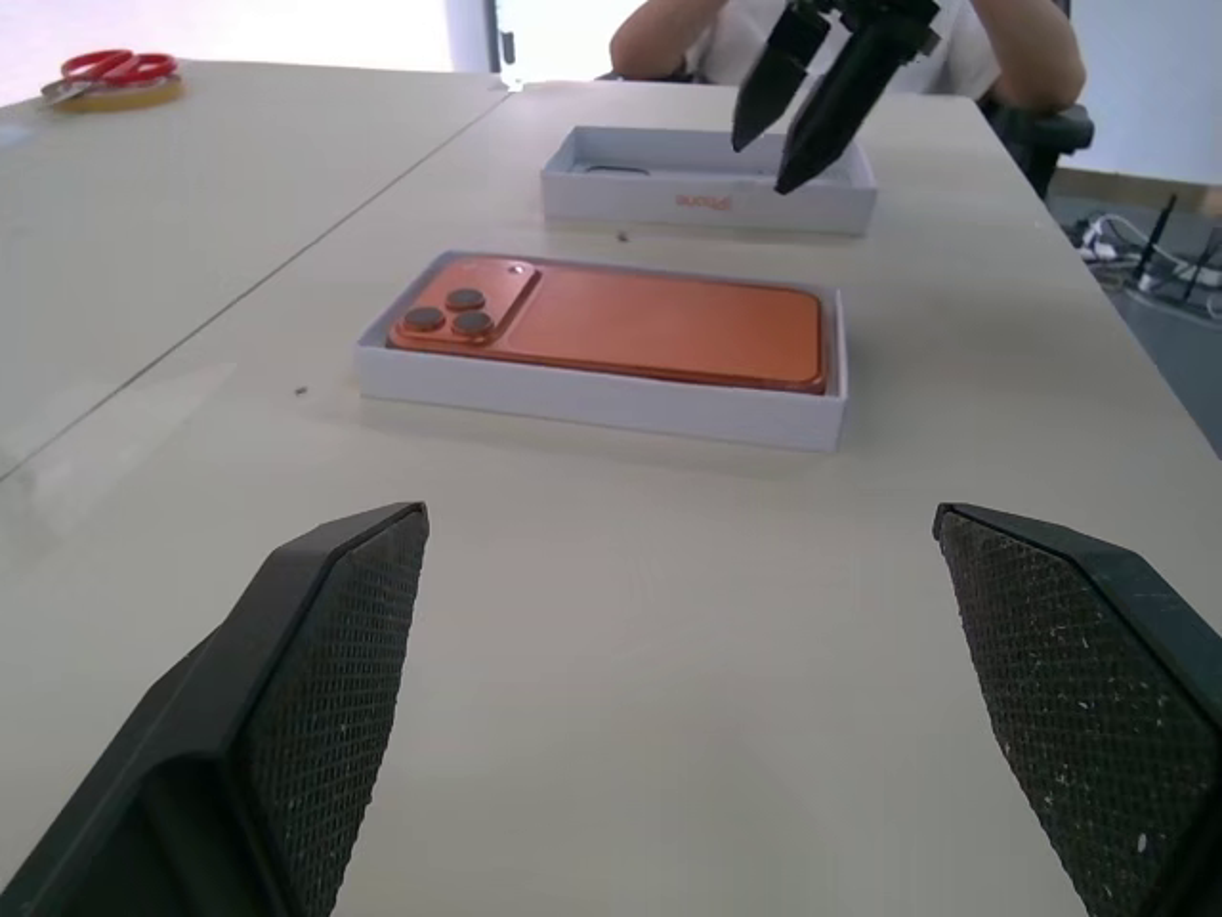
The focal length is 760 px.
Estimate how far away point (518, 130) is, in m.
0.557
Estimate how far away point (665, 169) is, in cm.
48.0
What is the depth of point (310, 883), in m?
0.065
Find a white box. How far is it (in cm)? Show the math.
Location: (621, 191)
Opposite edges: (543, 169), (875, 187)
Apparent size = sqrt((875 - 543)^2 + (187 - 169)^2) = 332 px
Real size ≈ 18.5 cm
Depth = focal length * real size / apparent size = 760 * 18.5 / 332 = 42.3 cm
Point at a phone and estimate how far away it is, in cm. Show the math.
Location: (569, 316)
Opposite edges: (412, 298), (821, 343)
Apparent size = sqrt((821 - 412)^2 + (343 - 298)^2) = 411 px
Real size ≈ 15.7 cm
Depth = focal length * real size / apparent size = 760 * 15.7 / 411 = 29.0 cm
